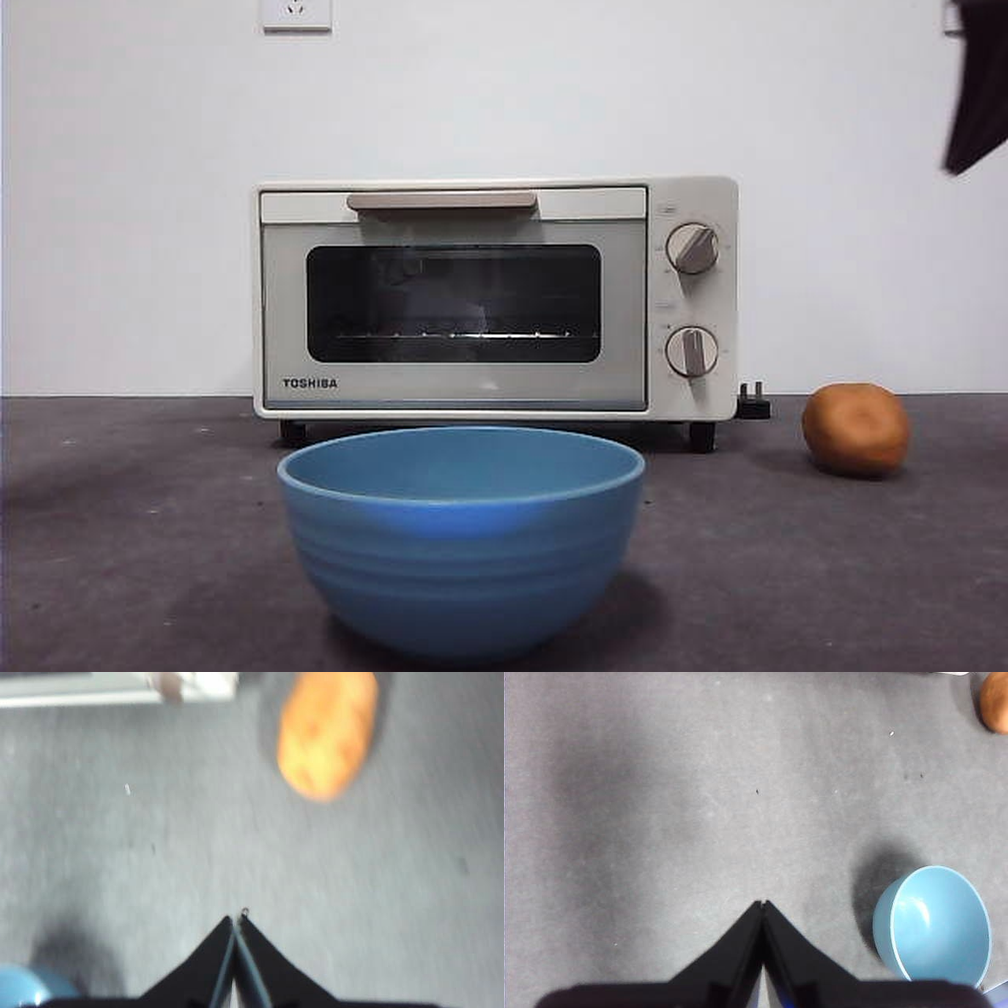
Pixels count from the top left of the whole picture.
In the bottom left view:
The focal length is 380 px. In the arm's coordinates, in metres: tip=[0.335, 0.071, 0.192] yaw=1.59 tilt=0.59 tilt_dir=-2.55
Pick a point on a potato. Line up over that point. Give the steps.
Potato: pixel (327, 725)
Going straight down, the gripper lands at: (314, 910)
Gap right in the picture ≈ 0.017 m
Gap up in the picture ≈ 0.126 m
Picture right, in the arm's axes = (cos(yaw), sin(yaw)) = (cos(1.59), sin(1.59)) = (-0.019, 1.000)
Picture up, in the arm's axes = (-sin(yaw), cos(yaw)) = (-1.000, -0.019)
Move = gap right * picture right + gap up * picture up = 0.017 * (-0.019, 1.000) + 0.126 * (-1.000, -0.019) = (-0.126, 0.015) m
New position = tip + move = (0.335, 0.071) + (-0.126, 0.015) = (0.209, 0.086) m
Distance to move = sqrt((-0.126)^2 + 0.015^2) = 0.127 m
Already lined up (within 0.02 m)? 0.127 >= 0.02, so no
